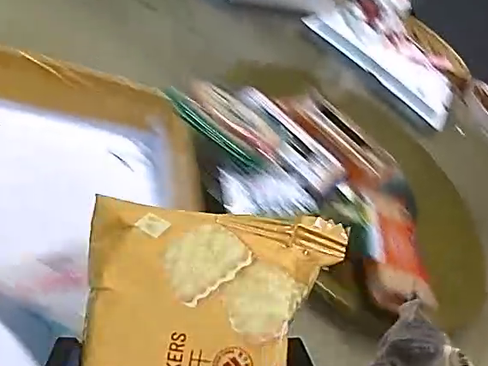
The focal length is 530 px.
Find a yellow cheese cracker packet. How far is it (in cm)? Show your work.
Position in the image: (199, 346)
Edges: (82, 344), (286, 364)
Size in the image = √((286 − 82)² + (364 − 344)²) = 205 px
True size ≈ 4.3 cm
Depth = focal length × true size ÷ size in the image = 530 × 4.3 ÷ 205 = 11.1 cm
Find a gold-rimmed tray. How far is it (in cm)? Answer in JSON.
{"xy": [6, 73], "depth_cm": 30.7}
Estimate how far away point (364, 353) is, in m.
0.364
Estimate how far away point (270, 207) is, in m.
0.336
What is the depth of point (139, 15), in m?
0.540
